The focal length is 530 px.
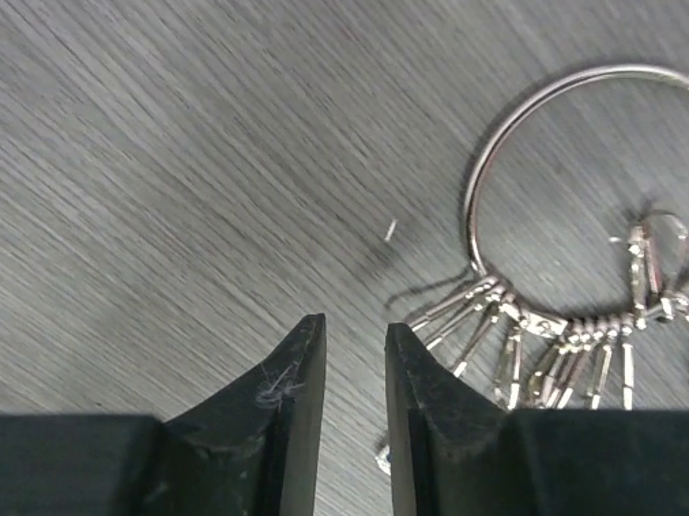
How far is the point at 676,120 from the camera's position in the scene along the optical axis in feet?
0.483

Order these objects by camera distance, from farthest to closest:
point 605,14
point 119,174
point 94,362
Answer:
point 94,362 → point 119,174 → point 605,14

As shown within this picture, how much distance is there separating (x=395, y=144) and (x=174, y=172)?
6.4 cm

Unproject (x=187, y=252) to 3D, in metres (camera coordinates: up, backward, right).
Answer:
(0.002, -0.167, -0.049)

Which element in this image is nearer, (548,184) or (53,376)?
(548,184)

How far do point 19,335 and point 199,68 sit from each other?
0.358ft

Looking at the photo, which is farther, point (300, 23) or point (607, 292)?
point (607, 292)

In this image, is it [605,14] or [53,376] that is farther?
[53,376]

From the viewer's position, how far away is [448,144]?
0.152 m

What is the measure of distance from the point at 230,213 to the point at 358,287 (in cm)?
4.6

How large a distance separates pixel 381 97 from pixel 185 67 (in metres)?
0.054

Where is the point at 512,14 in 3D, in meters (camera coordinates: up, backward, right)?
(0.064, -0.138, 0.044)

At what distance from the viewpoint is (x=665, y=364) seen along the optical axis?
178 mm

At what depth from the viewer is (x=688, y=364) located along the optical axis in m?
0.178

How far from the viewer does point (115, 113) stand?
0.496 feet

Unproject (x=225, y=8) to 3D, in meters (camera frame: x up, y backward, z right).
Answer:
(0.065, -0.140, -0.031)

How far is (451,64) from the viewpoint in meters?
0.143

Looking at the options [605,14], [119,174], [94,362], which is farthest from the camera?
[94,362]

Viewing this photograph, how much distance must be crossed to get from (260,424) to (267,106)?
99 mm

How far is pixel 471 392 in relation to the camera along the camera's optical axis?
0.297 feet

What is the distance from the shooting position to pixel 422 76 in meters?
0.145

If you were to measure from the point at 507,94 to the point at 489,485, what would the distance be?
0.130 m

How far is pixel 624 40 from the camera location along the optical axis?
140mm
